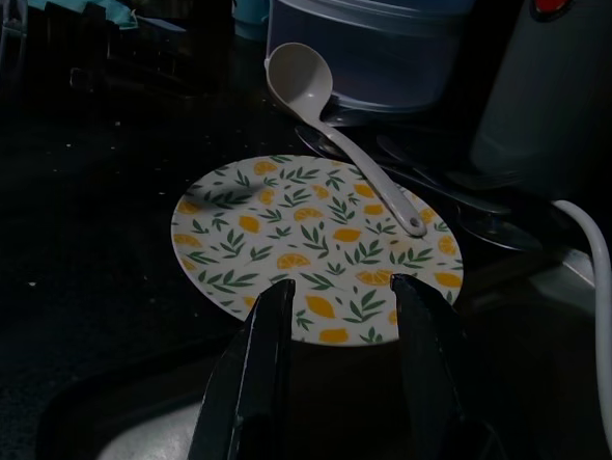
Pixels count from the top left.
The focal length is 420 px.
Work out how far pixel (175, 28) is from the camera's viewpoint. 67.3 centimeters
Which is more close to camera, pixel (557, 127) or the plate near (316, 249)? the plate near (316, 249)
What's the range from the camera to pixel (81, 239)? 26.3 centimeters
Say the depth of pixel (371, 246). 29.3 centimeters
